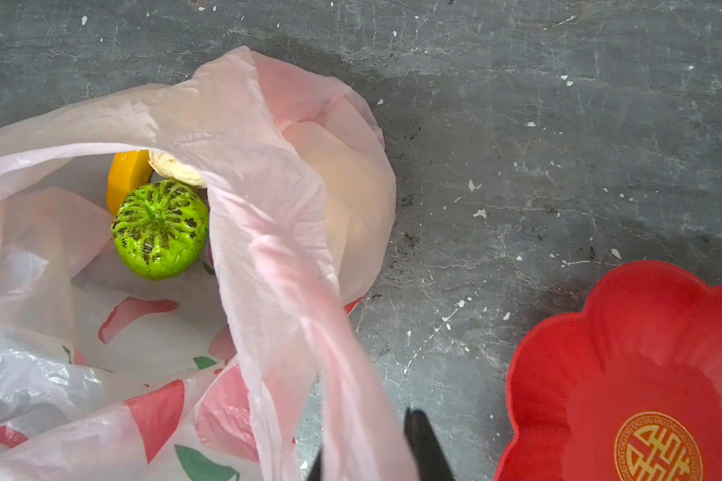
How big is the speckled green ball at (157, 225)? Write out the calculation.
Real span: about 6.7 cm
Opposite edges: (127, 195), (193, 261)
Span in pixels = sqrt((193 - 127)^2 + (261 - 195)^2) = 93 px
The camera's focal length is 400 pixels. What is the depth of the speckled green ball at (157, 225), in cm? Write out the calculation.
Distance = focal length * real span / span in pixels = 400 * 6.7 / 93 = 28.8 cm
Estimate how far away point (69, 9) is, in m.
0.429
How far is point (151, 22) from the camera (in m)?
0.416
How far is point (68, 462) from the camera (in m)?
0.182
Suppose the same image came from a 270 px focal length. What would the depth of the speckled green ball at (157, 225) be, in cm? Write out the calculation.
Distance = focal length * real span / span in pixels = 270 * 6.7 / 93 = 19.5 cm
